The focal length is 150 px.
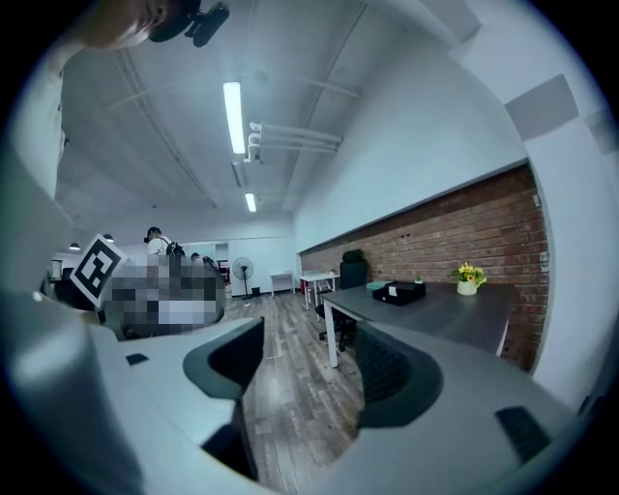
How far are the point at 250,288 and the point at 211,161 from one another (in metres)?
3.88

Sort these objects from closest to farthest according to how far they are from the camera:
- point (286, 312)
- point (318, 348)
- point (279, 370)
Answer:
point (279, 370) → point (318, 348) → point (286, 312)

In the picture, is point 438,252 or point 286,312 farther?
point 286,312

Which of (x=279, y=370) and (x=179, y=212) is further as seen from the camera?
(x=179, y=212)

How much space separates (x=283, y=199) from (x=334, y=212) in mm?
2533

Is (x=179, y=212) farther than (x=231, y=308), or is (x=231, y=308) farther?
(x=179, y=212)

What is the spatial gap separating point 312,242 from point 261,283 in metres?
2.60

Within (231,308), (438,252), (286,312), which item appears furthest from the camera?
(231,308)

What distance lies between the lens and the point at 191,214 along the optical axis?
4377 millimetres

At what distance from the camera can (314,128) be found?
80.42 inches

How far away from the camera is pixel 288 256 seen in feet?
16.89

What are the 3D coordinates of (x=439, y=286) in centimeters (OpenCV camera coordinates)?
(94.6, 29.7, 84.7)

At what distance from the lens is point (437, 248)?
95.3cm

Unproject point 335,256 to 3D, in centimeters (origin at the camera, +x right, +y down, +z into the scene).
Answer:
(45.8, 19.5, 270.7)

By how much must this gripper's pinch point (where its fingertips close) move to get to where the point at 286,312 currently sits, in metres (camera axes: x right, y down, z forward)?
(-0.502, 1.363, 2.820)

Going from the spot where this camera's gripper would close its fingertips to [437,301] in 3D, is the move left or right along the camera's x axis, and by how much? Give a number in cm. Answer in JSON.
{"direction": "right", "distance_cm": 70.8}

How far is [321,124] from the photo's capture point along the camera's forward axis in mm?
1970

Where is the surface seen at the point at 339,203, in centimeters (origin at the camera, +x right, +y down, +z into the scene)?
(44.3, -65.0, 213.9)

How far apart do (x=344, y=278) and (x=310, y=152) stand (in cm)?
237.4

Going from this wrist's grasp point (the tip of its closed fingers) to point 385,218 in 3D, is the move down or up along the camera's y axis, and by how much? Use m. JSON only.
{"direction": "up", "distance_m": 0.346}

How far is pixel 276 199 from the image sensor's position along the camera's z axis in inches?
173.98

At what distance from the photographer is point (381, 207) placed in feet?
4.47

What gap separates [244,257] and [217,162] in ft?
10.06

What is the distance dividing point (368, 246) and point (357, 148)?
1.26 meters

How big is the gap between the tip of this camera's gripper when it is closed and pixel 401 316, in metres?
0.70

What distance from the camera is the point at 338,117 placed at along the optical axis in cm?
183.8

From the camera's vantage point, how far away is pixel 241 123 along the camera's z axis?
1456mm
